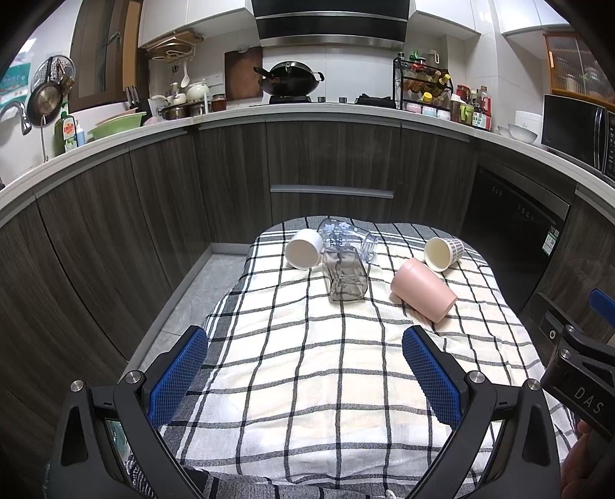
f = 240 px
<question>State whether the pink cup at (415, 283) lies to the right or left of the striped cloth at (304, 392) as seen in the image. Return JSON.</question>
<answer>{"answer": "right"}</answer>
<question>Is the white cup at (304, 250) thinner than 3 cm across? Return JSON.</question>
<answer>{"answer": false}</answer>
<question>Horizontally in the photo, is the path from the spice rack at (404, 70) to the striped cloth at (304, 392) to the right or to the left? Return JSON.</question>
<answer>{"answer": "left"}</answer>
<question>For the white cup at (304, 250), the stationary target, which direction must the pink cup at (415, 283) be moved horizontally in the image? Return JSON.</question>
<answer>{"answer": "left"}</answer>
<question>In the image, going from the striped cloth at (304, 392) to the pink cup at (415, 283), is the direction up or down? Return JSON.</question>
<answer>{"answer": "up"}</answer>
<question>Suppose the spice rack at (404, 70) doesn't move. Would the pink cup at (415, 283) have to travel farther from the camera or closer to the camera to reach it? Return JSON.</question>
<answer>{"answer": "farther"}</answer>
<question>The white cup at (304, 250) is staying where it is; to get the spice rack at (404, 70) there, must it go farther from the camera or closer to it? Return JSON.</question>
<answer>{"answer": "closer"}</answer>
